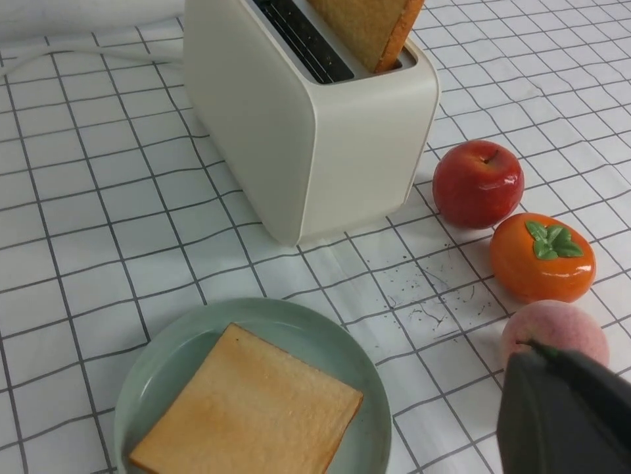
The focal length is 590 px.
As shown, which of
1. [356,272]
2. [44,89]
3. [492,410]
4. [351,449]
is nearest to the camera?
[351,449]

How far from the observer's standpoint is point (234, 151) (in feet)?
1.68

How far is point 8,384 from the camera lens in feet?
1.31

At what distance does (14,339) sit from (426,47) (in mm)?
568

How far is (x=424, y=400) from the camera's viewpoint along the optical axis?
445mm

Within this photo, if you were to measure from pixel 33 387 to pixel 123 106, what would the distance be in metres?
0.29

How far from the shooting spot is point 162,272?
474mm

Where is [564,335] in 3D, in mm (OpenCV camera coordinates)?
(176, 70, 420)

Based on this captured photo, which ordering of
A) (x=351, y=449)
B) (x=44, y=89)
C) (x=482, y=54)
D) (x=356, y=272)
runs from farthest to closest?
(x=482, y=54), (x=44, y=89), (x=356, y=272), (x=351, y=449)

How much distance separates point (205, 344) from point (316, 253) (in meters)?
0.13

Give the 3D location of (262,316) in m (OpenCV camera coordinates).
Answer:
(-0.040, 0.061, 0.452)

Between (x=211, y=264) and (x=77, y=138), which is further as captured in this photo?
(x=77, y=138)

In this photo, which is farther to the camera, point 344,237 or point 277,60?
point 344,237

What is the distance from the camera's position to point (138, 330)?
17.26 inches

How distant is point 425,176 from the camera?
60.0 cm

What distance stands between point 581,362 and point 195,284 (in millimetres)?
391

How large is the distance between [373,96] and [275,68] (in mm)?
70

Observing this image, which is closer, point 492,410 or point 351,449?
point 351,449

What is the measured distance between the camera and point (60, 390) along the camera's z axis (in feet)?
1.32

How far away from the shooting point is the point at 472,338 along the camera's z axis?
0.49 m

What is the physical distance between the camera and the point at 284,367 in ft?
1.33

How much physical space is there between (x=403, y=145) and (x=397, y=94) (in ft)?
0.16

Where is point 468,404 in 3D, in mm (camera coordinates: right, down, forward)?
(116, 127, 450)
